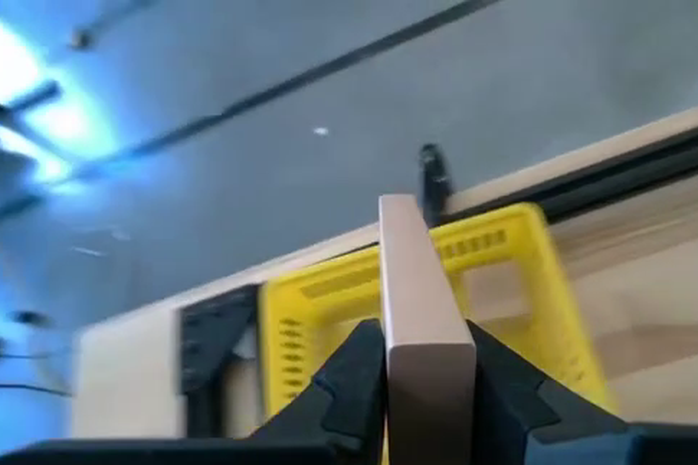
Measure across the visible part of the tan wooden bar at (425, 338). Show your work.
Real size ≈ 1.4 cm
Opposite edges: (386, 340), (470, 336)
Size in pixels = sqrt((470 - 386)^2 + (340 - 336)^2) = 84 px
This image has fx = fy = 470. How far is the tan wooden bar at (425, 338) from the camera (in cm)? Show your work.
Depth = focal length * real size / size in pixels = 470 * 1.4 / 84 = 7.8 cm
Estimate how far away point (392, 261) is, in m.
0.115
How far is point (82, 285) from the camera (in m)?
1.623
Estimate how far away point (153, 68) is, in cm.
207.2
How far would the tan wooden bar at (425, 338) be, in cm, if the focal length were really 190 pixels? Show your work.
Depth = focal length * real size / size in pixels = 190 * 1.4 / 84 = 3.2 cm
